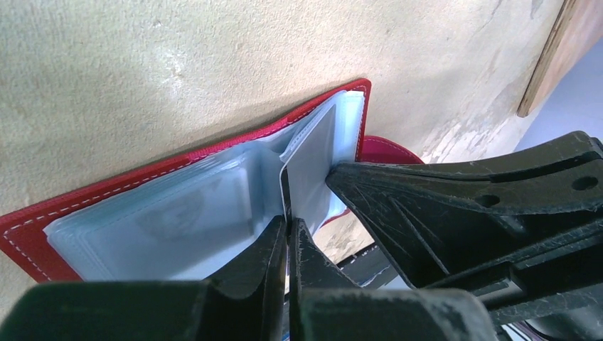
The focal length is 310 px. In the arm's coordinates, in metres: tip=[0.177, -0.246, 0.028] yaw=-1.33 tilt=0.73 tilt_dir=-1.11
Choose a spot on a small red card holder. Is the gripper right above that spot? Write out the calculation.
Small red card holder: pixel (23, 244)
Spot straight below the gripper: (263, 198)
Offset right in the picture ≈ -0.086 m
Offset up in the picture ≈ 0.037 m, ignoring height (the point only appears below the landing spot because of the viewpoint)
Picture right, in the arm's axes = (cos(yaw), sin(yaw)) = (cos(-1.33), sin(-1.33)) = (0.238, -0.971)
Picture up, in the arm's axes = (-sin(yaw), cos(yaw)) = (0.971, 0.238)
Move = offset right × picture right + offset up × picture up = -0.086 × (0.238, -0.971) + 0.037 × (0.971, 0.238) = (0.015, 0.092) m
Target = tip + move = (0.177, -0.246) + (0.015, 0.092) = (0.192, -0.154) m
Distance to move = √(0.015² + 0.092²) = 0.093 m
Lined up (within 0.02 m)? 0.093 ≥ 0.02, so no
